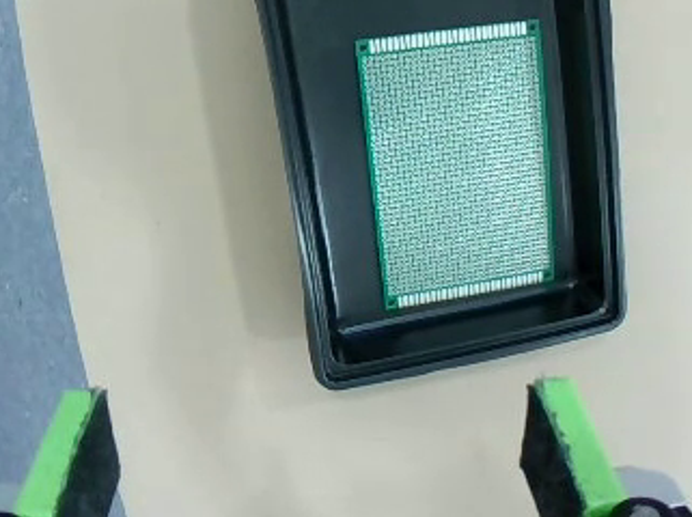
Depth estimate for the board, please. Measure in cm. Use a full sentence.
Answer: In camera coordinates, the board has a depth of 32.7 cm.
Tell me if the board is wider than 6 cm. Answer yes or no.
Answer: Yes.
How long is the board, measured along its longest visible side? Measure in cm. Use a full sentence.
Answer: At full length, the board measures close to 11.7 cm.
